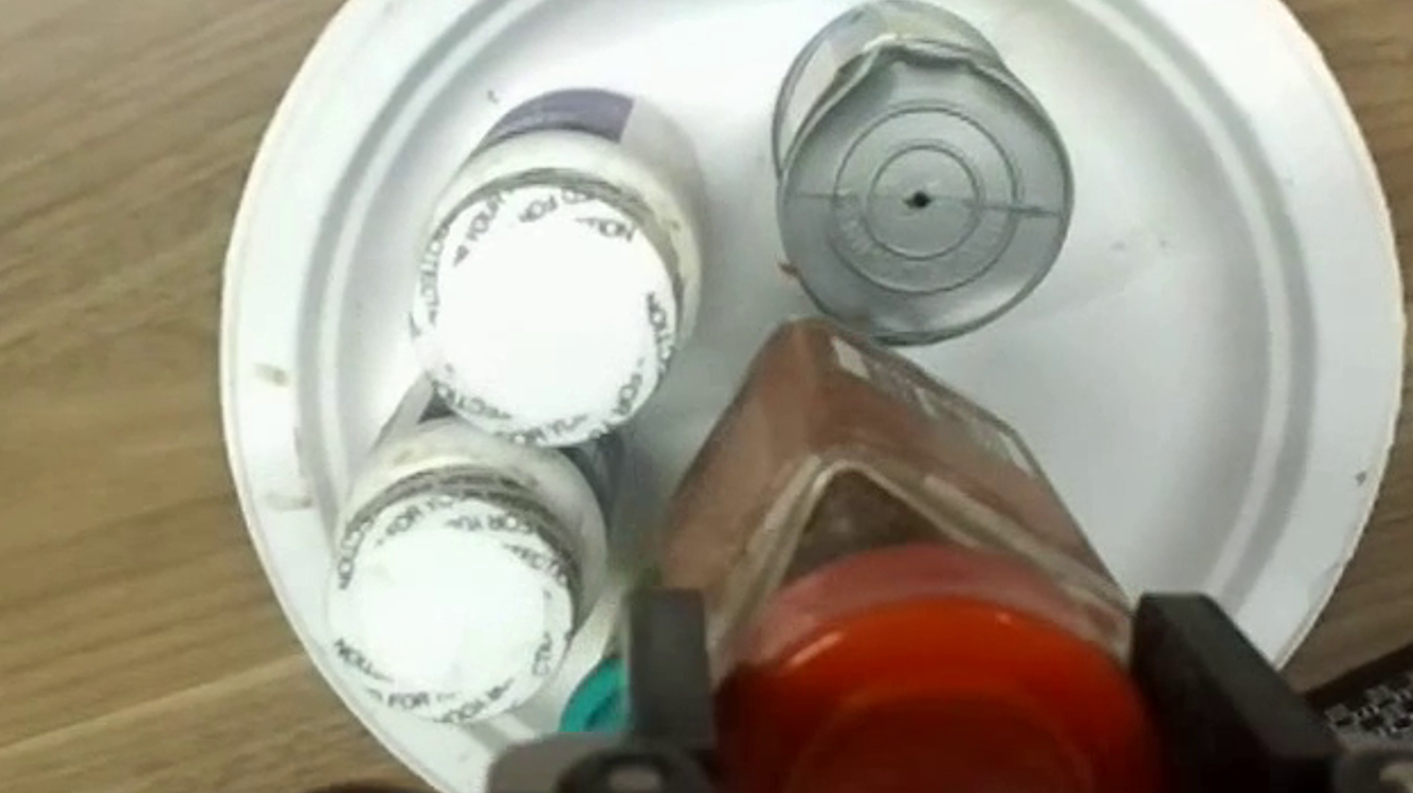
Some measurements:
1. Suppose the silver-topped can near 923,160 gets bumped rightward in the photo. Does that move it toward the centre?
no
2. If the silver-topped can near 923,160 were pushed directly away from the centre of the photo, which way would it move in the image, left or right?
right
